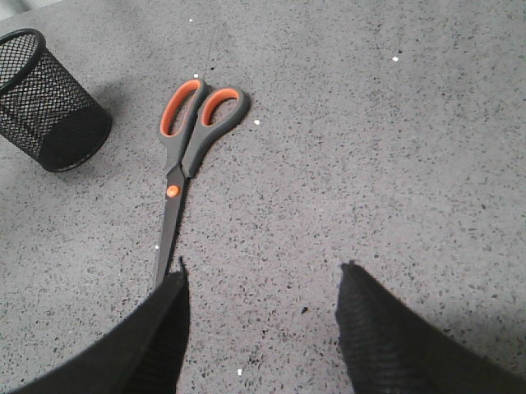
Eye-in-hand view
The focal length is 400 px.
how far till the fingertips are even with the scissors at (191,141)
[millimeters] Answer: Roughly 227 mm.
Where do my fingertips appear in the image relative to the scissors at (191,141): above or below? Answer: Below.
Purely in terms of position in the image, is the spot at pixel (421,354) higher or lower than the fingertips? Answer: Lower.
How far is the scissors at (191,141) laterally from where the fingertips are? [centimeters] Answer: 5.9 cm to the left.
